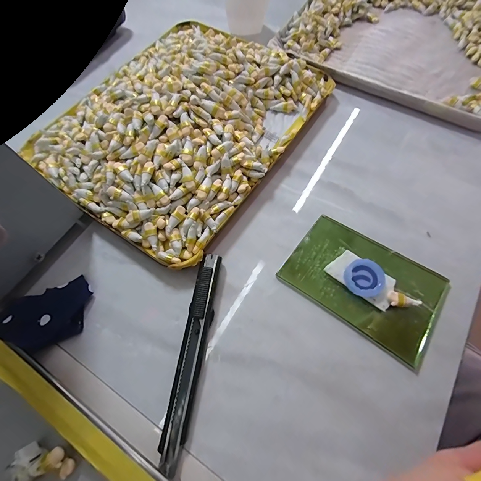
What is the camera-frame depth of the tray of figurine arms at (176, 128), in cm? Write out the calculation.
Opposite edges: (280, 49), (127, 242)
True size across the view ≈ 22.5 cm
Apparent size = √((280 − 127)² + (242 − 49)²) = 246 px
Focal length ≈ 260 px
Distance from the camera = focal length × true size / apparent size = 260 × 22.5 / 246 = 23.8 cm
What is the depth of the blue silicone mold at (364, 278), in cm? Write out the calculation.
Opposite edges: (343, 278), (385, 278)
True size across the view ≈ 3.0 cm
Apparent size = 385 − 343 = 42 px
Distance from the camera = focal length × true size / apparent size = 260 × 3.0 / 42 = 18.6 cm
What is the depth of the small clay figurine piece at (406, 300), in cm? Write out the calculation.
Opposite edges: (387, 296), (421, 304)
True size across the view ≈ 2.4 cm
Apparent size = √((421 − 387)² + (304 − 296)²) = 35 px
Distance from the camera = focal length × true size / apparent size = 260 × 2.4 / 35 = 17.8 cm
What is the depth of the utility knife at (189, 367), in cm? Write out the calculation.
Opposite edges: (213, 255), (164, 475)
True size across the view ≈ 15.1 cm
Apparent size = √((213 − 164)² + (475 − 255)²) = 225 px
Distance from the camera = focal length × true size / apparent size = 260 × 15.1 / 225 = 17.4 cm
